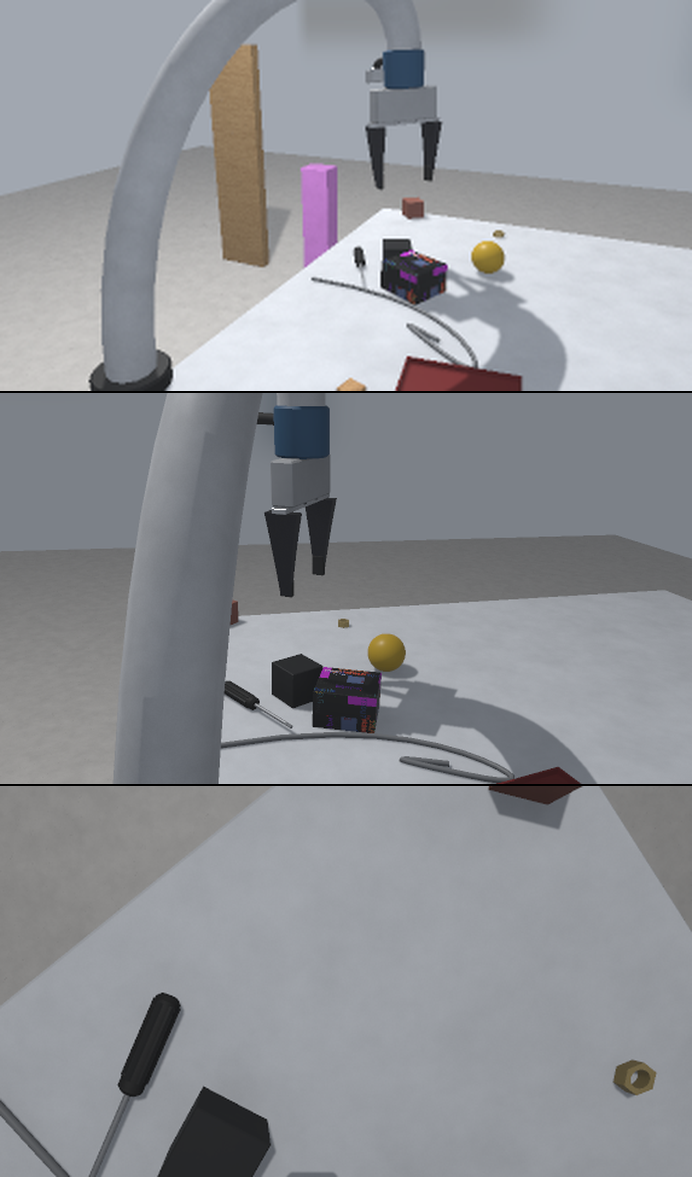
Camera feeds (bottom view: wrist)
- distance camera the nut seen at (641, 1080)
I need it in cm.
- 36.2 centimeters.
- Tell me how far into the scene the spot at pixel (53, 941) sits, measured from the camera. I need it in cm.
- 107.5 centimeters.
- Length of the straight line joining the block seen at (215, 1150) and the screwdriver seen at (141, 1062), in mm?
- 74 millimeters.
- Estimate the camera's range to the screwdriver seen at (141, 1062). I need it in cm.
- 28.1 centimeters.
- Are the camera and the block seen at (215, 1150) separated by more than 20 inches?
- No.
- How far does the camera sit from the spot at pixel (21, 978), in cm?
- 106.1 centimeters.
